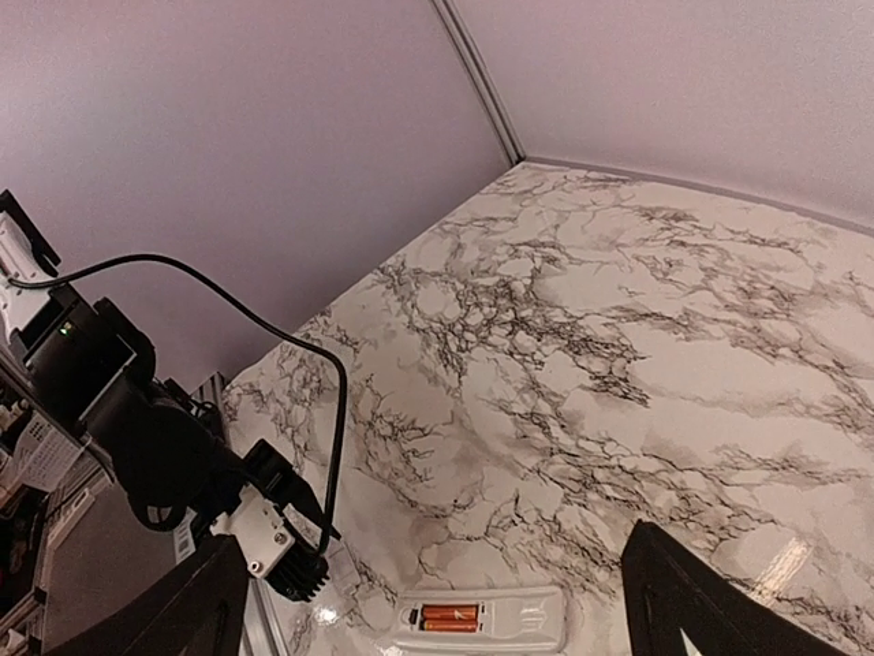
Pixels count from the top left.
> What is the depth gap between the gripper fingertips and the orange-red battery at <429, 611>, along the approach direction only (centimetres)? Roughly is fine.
about 12 cm
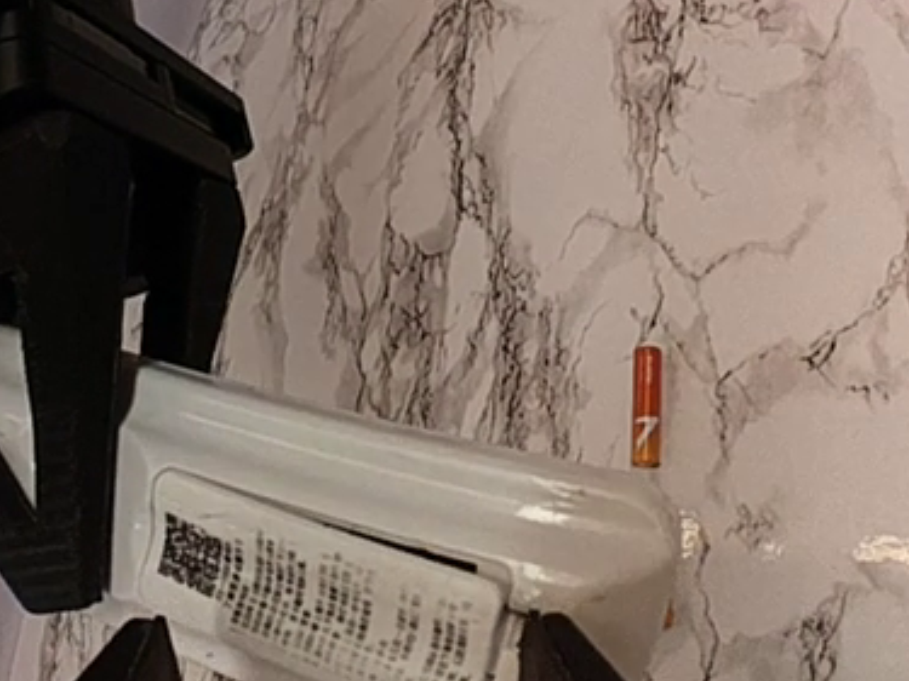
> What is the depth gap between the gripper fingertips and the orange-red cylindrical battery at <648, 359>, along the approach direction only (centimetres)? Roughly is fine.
about 17 cm
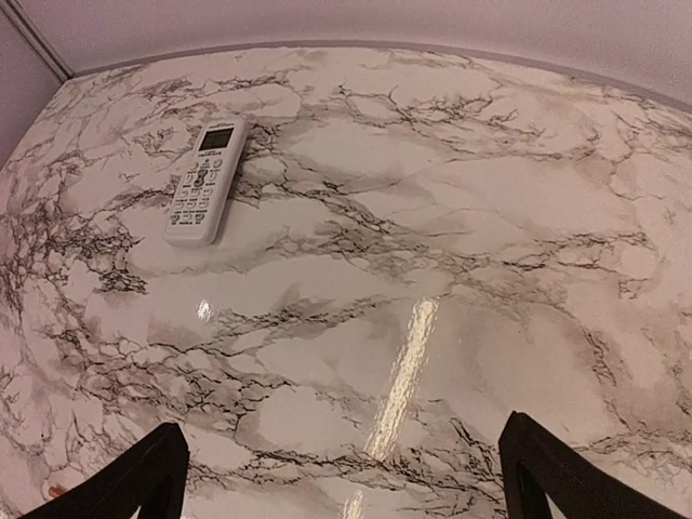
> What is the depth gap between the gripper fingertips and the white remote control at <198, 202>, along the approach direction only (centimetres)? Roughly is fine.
about 21 cm
